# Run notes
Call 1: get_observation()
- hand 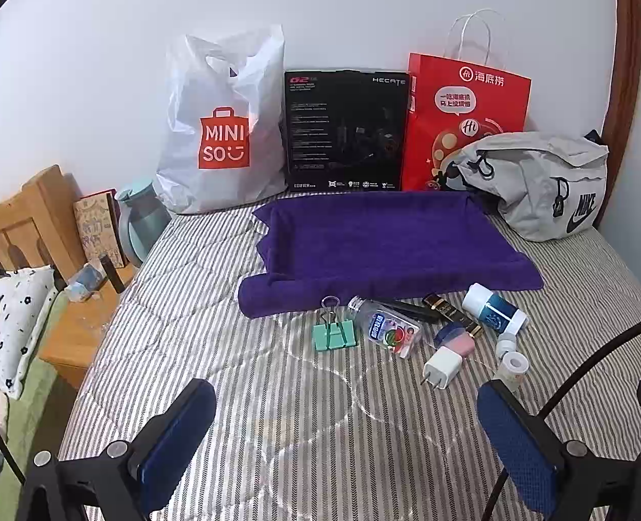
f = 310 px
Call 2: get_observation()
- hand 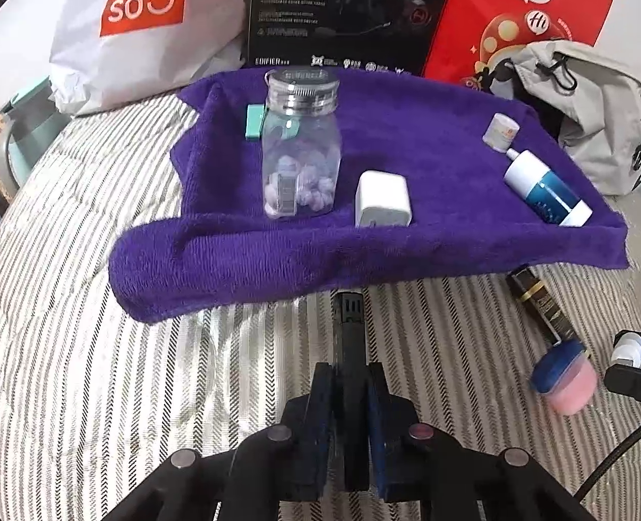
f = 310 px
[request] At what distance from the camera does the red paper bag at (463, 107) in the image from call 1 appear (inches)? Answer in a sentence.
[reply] The estimated depth of the red paper bag at (463, 107) in the image from call 1 from the camera is 17.7 inches.
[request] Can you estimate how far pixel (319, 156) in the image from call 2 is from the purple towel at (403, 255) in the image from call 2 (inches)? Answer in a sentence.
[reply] The purple towel at (403, 255) in the image from call 2 and pixel (319, 156) in the image from call 2 sit about 2.4 inches from each other.
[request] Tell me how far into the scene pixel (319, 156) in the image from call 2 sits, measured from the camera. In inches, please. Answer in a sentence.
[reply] Pixel (319, 156) in the image from call 2 is at a depth of 5.7 inches.
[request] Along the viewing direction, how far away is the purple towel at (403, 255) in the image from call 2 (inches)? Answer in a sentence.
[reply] The estimated depth of the purple towel at (403, 255) in the image from call 2 from the camera is 5.5 inches.
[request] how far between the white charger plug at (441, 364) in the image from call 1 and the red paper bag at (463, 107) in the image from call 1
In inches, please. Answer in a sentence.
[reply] The distance from the white charger plug at (441, 364) in the image from call 1 to the red paper bag at (463, 107) in the image from call 1 is 16.8 inches.
